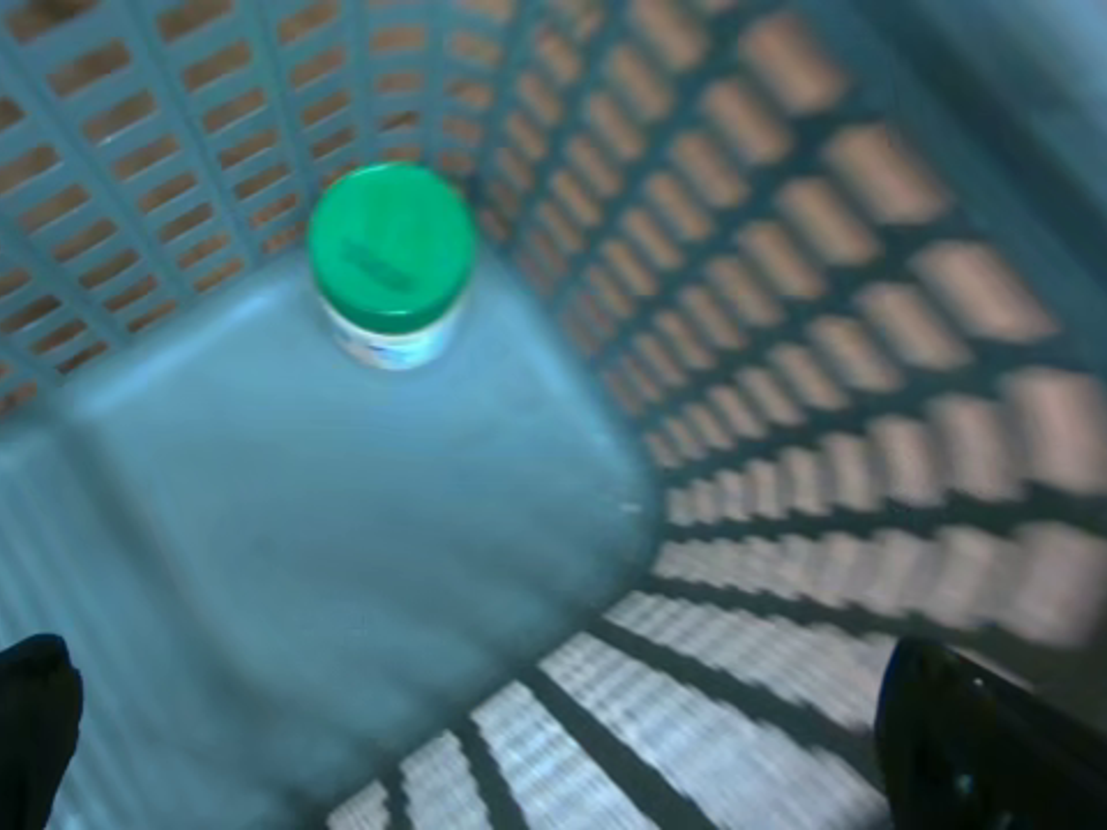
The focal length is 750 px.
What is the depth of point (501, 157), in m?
0.33
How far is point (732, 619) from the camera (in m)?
0.26
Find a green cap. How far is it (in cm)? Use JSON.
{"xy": [388, 222], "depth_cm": 30.0}
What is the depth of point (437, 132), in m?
0.33
